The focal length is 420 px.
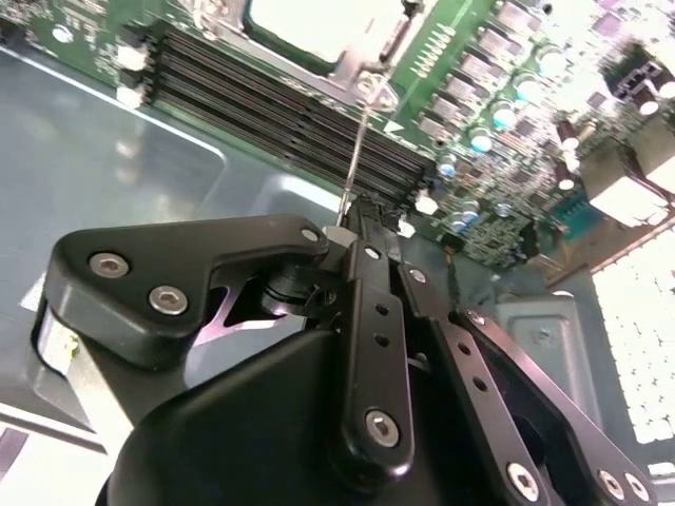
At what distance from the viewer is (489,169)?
20.2 centimetres

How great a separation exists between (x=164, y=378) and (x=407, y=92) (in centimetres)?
15.6

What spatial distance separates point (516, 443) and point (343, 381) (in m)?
0.032

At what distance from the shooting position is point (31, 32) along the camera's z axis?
0.640 ft

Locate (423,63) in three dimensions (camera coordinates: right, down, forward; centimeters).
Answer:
(3.6, -7.7, 17.1)

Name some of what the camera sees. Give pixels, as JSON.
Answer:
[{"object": "thin wire locking lever", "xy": [359, 138]}]

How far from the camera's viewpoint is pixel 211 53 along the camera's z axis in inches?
7.20

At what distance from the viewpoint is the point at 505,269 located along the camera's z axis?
248 millimetres

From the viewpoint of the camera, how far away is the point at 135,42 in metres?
0.171

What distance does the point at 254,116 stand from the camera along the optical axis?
20.4 cm

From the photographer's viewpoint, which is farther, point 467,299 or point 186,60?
point 467,299

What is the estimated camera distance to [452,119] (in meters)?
0.186

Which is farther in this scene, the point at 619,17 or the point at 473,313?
the point at 619,17

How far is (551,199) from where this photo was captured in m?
0.208

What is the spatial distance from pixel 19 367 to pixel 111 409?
0.306 feet

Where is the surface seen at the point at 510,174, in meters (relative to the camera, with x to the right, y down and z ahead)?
(0.085, -0.037, 0.202)

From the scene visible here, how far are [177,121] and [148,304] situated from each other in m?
0.171

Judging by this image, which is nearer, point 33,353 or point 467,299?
point 33,353
